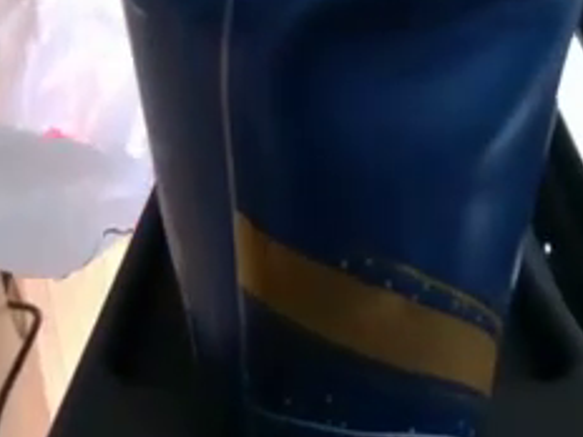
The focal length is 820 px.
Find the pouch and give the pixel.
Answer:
(368, 91)

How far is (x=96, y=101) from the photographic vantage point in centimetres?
34.0

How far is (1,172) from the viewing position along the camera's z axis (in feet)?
0.636

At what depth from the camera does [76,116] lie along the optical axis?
33.8 centimetres

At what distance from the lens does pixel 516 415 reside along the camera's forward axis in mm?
78

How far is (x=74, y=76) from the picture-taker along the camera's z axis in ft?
1.114

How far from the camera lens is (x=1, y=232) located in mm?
204

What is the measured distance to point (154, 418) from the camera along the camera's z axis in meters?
0.076

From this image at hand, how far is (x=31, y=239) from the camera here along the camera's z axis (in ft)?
0.719
